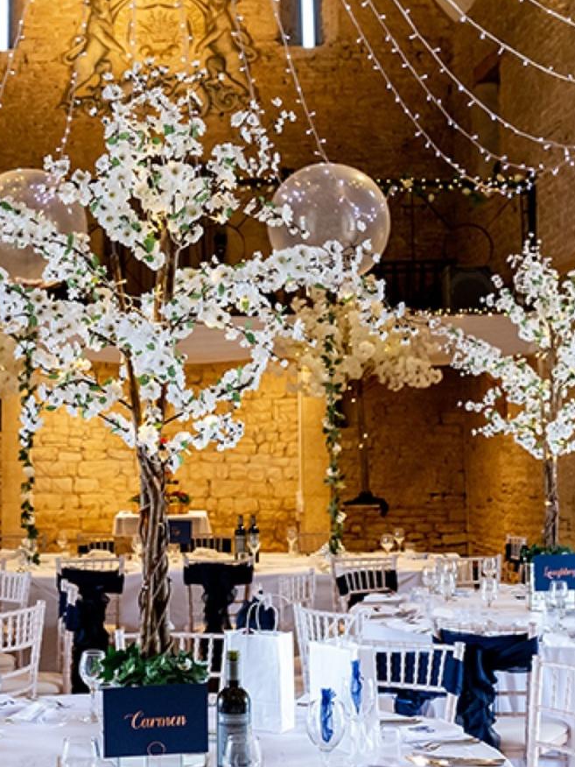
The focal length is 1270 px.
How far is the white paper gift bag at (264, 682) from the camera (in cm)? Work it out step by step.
Edge pixels: (259, 631), (262, 733)
Real size ≈ 27.3 cm
Size in pixels = √((262 − 259)² + (733 − 631)²) = 102 px
Distance from the camera = focal length × real size / size in pixels = 1270 × 27.3 / 102 = 339.9 cm
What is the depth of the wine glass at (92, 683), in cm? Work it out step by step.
Edge pixels: (97, 650), (92, 720)
Real size ≈ 19.0 cm
Size in pixels = √((97 − 92)² + (720 − 650)²) = 70 px
Distance from the camera = focal length × real size / size in pixels = 1270 × 19.0 / 70 = 344.7 cm
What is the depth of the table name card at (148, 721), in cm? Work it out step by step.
Edge pixels: (100, 722), (208, 716)
Real size ≈ 25.6 cm
Size in pixels = √((208 − 100)² + (722 − 716)²) = 108 px
Distance from the camera = focal length × real size / size in pixels = 1270 × 25.6 / 108 = 301.0 cm
